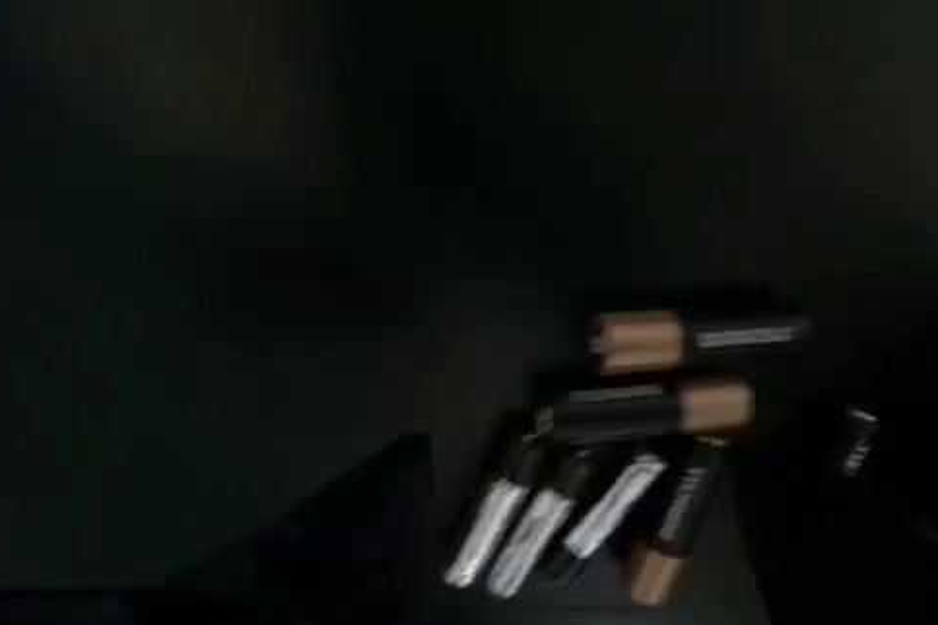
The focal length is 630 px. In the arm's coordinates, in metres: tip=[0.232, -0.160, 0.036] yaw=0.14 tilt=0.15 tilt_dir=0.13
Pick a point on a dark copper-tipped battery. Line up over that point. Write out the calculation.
Dark copper-tipped battery: pixel (626, 414)
Where the gripper would land: (528, 362)
Error right in the picture ~ 0.021 m
Error up in the picture ~ -0.009 m
Picture right, in the arm's axes = (cos(yaw), sin(yaw)) = (cos(0.14), sin(0.14)) = (0.990, 0.140)
Picture up, in the arm's axes = (-sin(yaw), cos(yaw)) = (-0.140, 0.990)
Move = error right * picture right + error up * picture up = 0.021 * (0.990, 0.140) + (-0.009) * (-0.140, 0.990) = (0.022, -0.006) m
Goal = tip + move = (0.232, -0.160) + (0.022, -0.006) = (0.254, -0.166) m
Length of the move = sqrt(0.022**2 + (-0.006)**2) = 0.023 m
Lined up before moving (within 0.02 m)? 0.023 >= 0.02, so no
